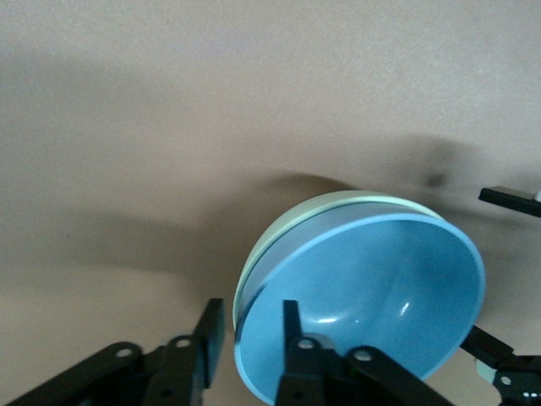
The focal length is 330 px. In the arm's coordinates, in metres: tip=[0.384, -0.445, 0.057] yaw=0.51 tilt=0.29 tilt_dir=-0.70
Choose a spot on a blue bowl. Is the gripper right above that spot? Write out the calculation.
Blue bowl: at (385, 277)
Going straight down, the gripper lands at: (247, 263)
Gap right in the picture ≈ 0.089 m
Gap up in the picture ≈ -0.004 m
Picture right, in the arm's axes = (cos(yaw), sin(yaw)) = (cos(0.51), sin(0.51)) = (0.873, 0.488)
Picture up, in the arm's axes = (-sin(yaw), cos(yaw)) = (-0.488, 0.873)
Move = gap right × picture right + gap up × picture up = 0.089 × (0.873, 0.488) + (-0.004) × (-0.488, 0.873) = (0.080, 0.040) m
Target = tip + move = (0.384, -0.445) + (0.080, 0.040) = (0.464, -0.405) m
Length of the move = √(0.080² + 0.040²) = 0.089 m
Lined up (within 0.02 m)? 0.089 ≥ 0.02, so no
